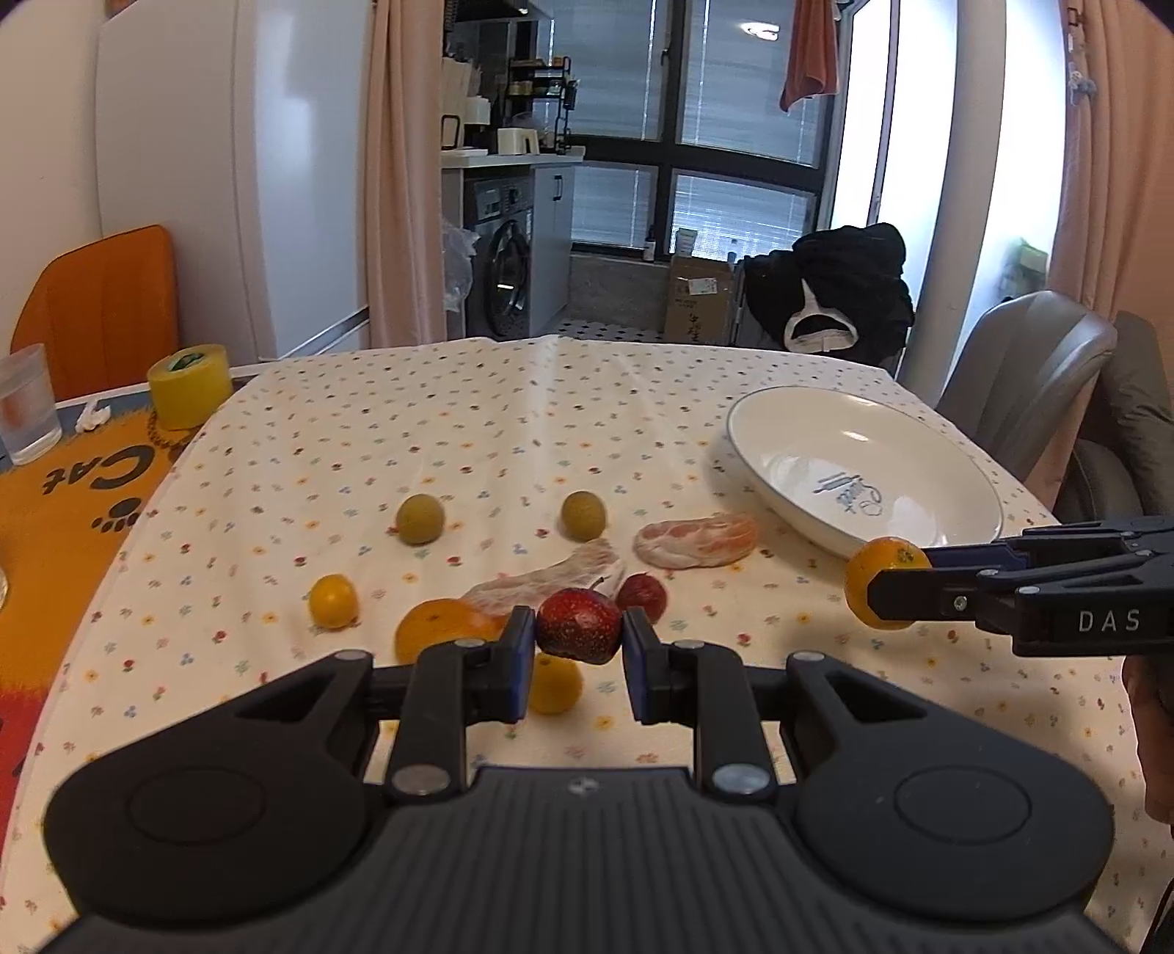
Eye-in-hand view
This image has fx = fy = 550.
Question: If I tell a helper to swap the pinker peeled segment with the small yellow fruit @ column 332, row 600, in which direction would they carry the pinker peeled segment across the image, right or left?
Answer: left

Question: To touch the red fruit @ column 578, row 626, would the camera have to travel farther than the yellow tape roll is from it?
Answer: no

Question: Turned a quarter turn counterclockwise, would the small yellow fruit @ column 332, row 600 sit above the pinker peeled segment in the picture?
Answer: no

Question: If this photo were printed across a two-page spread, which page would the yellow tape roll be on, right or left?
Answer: left

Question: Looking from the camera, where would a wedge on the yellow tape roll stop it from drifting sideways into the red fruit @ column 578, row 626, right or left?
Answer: right

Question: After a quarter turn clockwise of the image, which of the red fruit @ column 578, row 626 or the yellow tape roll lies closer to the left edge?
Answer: the red fruit

